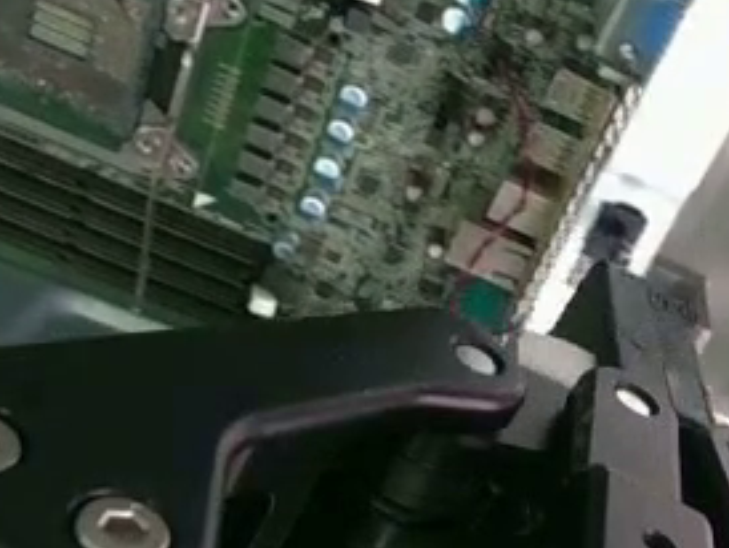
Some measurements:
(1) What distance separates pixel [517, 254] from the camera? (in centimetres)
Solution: 33.2 centimetres
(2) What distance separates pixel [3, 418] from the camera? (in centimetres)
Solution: 8.2 centimetres
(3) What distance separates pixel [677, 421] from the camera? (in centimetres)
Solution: 12.7 centimetres
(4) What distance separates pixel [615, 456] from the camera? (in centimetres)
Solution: 10.5 centimetres
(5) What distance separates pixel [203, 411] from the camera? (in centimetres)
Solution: 9.0 centimetres
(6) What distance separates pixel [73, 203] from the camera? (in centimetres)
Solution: 38.8 centimetres
